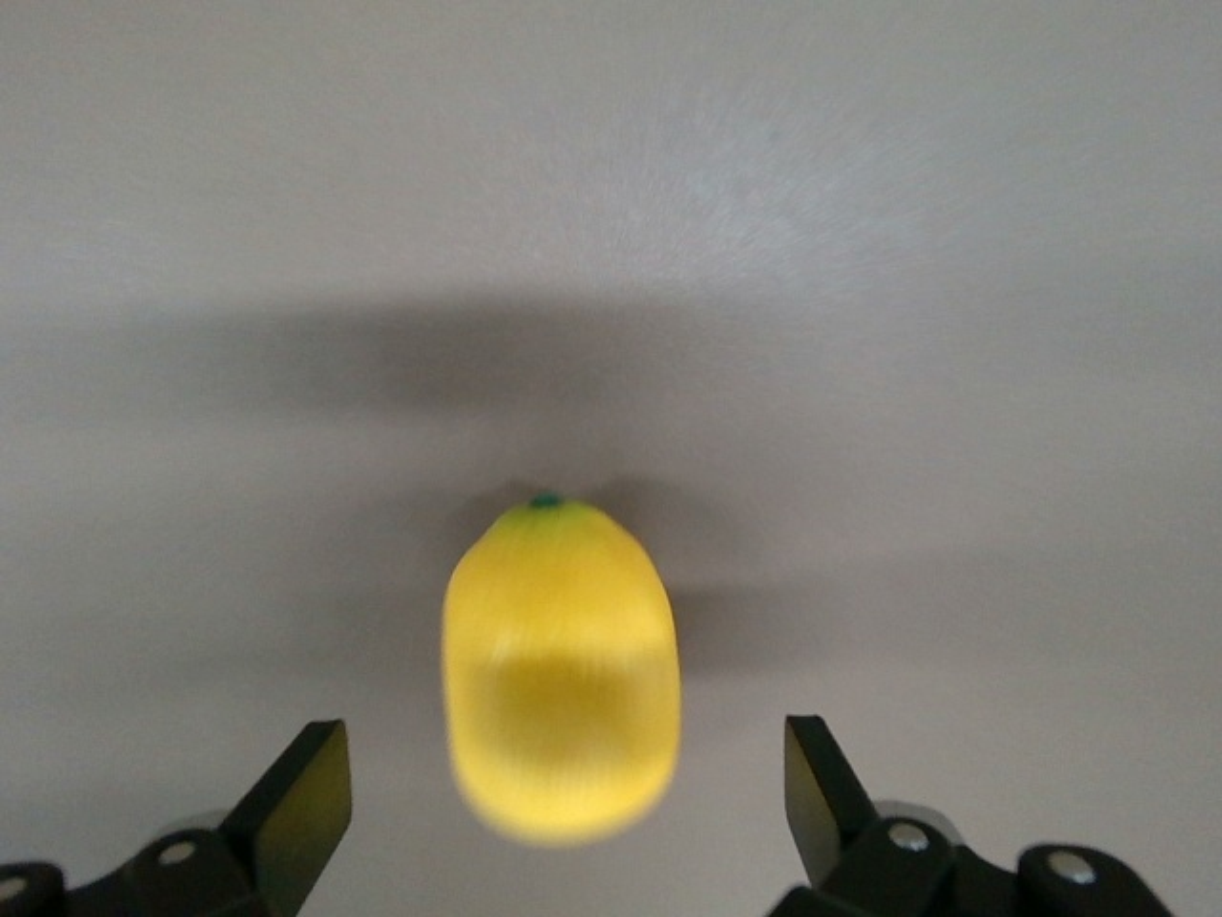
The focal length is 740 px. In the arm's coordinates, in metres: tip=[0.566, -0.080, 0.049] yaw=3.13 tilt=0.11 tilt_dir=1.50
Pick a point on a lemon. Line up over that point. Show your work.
Lemon: at (562, 671)
Spot straight below the gripper: (567, 730)
Error right in the image ≈ -0.001 m
Error up in the image ≈ 0.013 m
Image right, in the arm's axes = (cos(yaw), sin(yaw)) = (cos(3.13), sin(3.13)) = (-1.000, 0.012)
Image up, in the arm's axes = (-sin(yaw), cos(yaw)) = (-0.012, -1.000)
Move = error right * image right + error up * image up = -0.001 * (-1.000, 0.012) + 0.013 * (-0.012, -1.000) = (0.001, -0.013) m
Goal = tip + move = (0.566, -0.080) + (0.001, -0.013) = (0.567, -0.093) m
Length of the move = sqrt(0.001^2 + (-0.013)^2) = 0.013 m
Lined up before the move (within 0.02 m)? 0.013 < 0.02, so yes
